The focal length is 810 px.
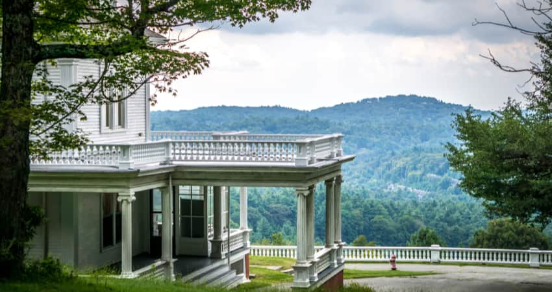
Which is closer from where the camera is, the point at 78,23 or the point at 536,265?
the point at 78,23

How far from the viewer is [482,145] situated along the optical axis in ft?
95.9

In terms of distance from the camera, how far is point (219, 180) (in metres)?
23.9

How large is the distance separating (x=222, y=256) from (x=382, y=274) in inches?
373

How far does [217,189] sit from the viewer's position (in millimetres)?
28516

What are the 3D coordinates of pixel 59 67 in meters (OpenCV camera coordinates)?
(-6.62, -2.41, 24.77)

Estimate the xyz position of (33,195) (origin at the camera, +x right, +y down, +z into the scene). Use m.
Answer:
(-7.25, 1.49, 24.23)

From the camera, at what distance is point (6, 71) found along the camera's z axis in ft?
49.5

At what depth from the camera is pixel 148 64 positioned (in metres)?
16.8

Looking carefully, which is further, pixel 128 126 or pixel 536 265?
pixel 536 265

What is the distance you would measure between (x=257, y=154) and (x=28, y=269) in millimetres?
9619

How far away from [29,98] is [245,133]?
14891 millimetres

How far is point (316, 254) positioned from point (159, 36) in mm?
9970

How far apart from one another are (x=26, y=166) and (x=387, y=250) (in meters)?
29.6

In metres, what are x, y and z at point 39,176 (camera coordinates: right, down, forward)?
(-6.43, 0.84, 22.08)

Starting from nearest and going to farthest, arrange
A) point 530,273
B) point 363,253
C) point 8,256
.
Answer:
point 8,256 < point 530,273 < point 363,253

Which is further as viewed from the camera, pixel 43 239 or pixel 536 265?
pixel 536 265

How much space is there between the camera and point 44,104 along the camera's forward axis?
15.6 m

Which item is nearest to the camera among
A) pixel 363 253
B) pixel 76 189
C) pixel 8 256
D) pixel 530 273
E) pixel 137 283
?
pixel 8 256

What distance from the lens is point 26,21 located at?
49.5ft

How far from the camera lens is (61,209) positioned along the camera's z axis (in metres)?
24.1

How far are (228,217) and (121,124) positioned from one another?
5382 mm

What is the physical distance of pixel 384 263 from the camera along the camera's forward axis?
136 ft
